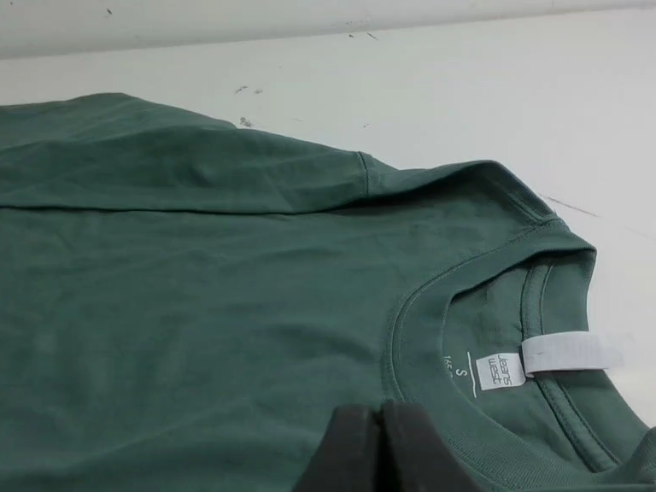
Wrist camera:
How much farther from the viewer is the spot at pixel (124, 28) than the spot at pixel (623, 398)? In cm, please. -> ~44.3 centimetres
